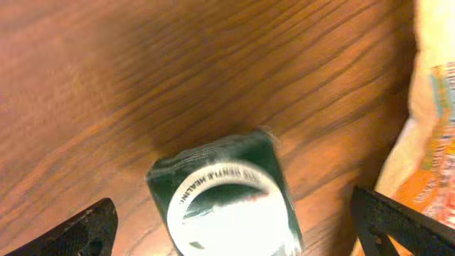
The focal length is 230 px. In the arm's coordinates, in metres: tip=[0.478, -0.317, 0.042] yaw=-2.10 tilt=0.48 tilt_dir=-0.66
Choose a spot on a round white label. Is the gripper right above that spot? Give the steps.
Round white label: pixel (227, 206)
Spot straight below the gripper: (223, 204)
Gap right in the image ≈ 0.002 m
Gap up in the image ≈ -0.001 m
Image right, in the arm's axes = (cos(yaw), sin(yaw)) = (cos(-2.10), sin(-2.10)) = (-0.505, -0.863)
Image up, in the arm's axes = (-sin(yaw), cos(yaw)) = (0.863, -0.505)
Move = gap right × image right + gap up × image up = 0.002 × (-0.505, -0.863) + (-0.001) × (0.863, -0.505) = (-0.002, -0.001) m
Target = tip + move = (0.478, -0.317) + (-0.002, -0.001) = (0.476, -0.318) m
Length of the move = √((-0.002)² + (-0.001)²) = 0.002 m
Lined up (within 0.02 m)? 0.002 < 0.02, so yes
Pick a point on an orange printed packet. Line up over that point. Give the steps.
Orange printed packet: pixel (430, 142)
Spot straight below the gripper: (223, 204)
Gap right in the image ≈ 0.121 m
Gap up in the image ≈ 0.029 m
Image right, in the arm's axes = (cos(yaw), sin(yaw)) = (cos(-2.10), sin(-2.10)) = (-0.505, -0.863)
Image up, in the arm's axes = (-sin(yaw), cos(yaw)) = (0.863, -0.505)
Move = gap right × image right + gap up × image up = 0.121 × (-0.505, -0.863) + 0.029 × (0.863, -0.505) = (-0.036, -0.119) m
Target = tip + move = (0.478, -0.317) + (-0.036, -0.119) = (0.442, -0.436) m
Length of the move = √((-0.036)² + (-0.119)²) = 0.124 m
Lined up before moving (within 0.02 m)? 0.124 ≥ 0.02, so no
